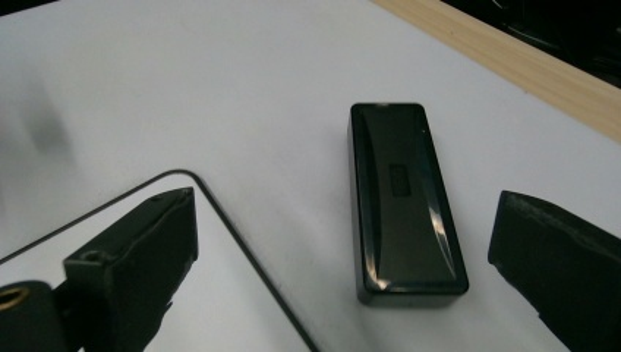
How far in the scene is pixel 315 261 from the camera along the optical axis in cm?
18.1

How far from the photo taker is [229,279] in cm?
17.3

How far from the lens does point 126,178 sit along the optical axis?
21.8cm

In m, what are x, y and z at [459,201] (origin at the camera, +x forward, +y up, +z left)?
(0.199, -0.016, -0.094)

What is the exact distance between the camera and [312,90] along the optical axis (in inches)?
10.36

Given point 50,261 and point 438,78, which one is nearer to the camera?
point 50,261

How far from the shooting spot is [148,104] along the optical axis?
0.260m

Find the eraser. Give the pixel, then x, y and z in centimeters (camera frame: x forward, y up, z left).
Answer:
(402, 198), at (16.9, -1.2, -4.9)

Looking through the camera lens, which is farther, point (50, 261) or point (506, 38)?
point (506, 38)

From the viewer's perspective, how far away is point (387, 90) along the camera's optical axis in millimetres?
260

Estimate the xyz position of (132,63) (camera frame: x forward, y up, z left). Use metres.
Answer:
(0.294, 0.104, 0.165)

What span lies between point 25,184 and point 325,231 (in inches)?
8.24

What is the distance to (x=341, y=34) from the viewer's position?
30.7 cm

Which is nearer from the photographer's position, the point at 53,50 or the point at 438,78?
the point at 438,78

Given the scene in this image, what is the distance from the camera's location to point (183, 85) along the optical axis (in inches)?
10.74

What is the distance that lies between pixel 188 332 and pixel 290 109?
167mm

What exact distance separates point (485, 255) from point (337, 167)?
10.2cm

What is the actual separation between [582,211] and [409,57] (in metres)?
0.174
